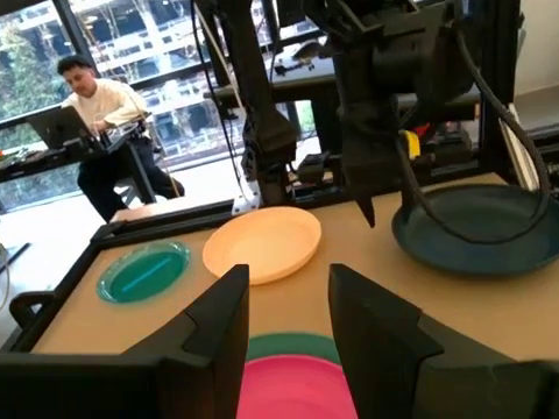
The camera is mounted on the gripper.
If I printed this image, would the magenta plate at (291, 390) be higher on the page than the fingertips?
No.
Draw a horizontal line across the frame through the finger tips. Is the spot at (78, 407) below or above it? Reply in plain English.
The spot at (78, 407) appears below the finger tips in the frame.
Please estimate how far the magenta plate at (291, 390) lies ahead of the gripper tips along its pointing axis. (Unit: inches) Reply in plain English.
The remaining forward travel before the fingers are even with the magenta plate at (291, 390) is 7.1 in.
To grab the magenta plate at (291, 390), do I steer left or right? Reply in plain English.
Relative to the gripper, the magenta plate at (291, 390) is on the right.
